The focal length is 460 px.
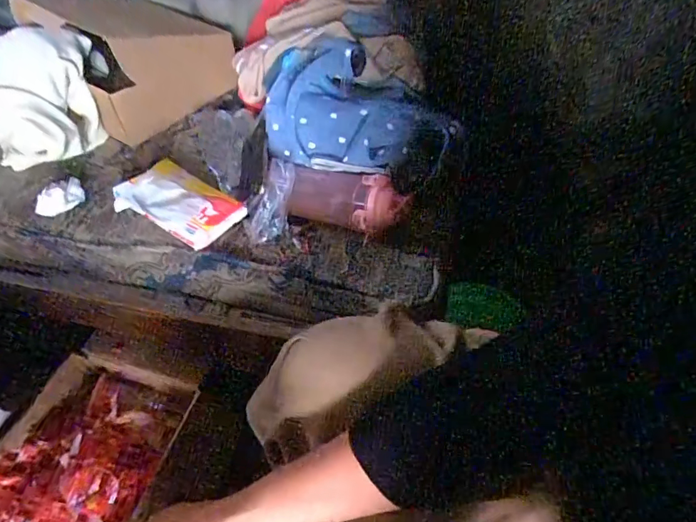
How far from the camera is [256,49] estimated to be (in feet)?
2.339

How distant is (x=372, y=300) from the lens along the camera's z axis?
1.982 ft

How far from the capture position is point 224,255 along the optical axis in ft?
2.010

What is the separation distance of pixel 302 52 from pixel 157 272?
36.7cm

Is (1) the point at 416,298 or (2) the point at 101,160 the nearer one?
(1) the point at 416,298

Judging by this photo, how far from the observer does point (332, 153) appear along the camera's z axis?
0.663m

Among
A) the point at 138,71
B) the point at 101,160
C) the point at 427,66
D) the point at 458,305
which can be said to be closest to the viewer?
the point at 458,305

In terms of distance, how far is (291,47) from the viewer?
659 mm

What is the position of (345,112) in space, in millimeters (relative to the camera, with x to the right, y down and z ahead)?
(-4, -218, 675)

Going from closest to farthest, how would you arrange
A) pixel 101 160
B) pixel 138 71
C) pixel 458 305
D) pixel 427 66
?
pixel 458 305 < pixel 427 66 < pixel 101 160 < pixel 138 71

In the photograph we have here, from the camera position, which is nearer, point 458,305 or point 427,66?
point 458,305

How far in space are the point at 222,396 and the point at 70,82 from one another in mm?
522

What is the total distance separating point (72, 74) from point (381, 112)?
45.4cm

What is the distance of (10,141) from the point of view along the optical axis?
0.688 metres

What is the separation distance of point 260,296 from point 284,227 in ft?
0.338

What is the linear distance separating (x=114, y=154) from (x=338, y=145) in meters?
0.379

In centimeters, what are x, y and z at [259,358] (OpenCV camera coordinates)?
(-12.6, 14.0, 65.8)

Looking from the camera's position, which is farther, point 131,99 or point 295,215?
point 131,99

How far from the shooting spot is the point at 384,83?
713 millimetres

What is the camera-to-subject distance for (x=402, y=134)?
64.7 centimetres

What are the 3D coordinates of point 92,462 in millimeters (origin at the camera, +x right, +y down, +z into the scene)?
(-364, 288, 658)

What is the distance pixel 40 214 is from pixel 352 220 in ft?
1.472

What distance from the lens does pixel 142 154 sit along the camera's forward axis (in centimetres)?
73.9
